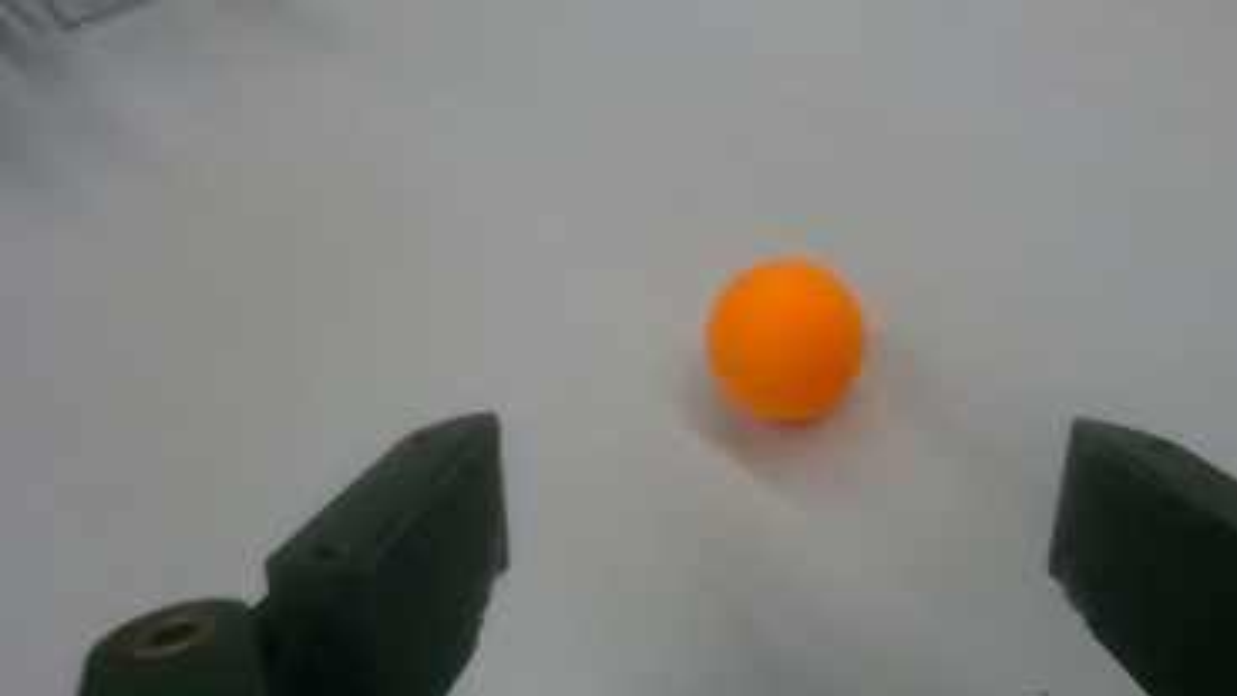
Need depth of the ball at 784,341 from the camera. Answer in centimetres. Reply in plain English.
The range from the camera to the ball at 784,341 is 17.4 cm.
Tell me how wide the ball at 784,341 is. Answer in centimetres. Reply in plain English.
Side to side, the width of the ball at 784,341 is about 3.9 cm.
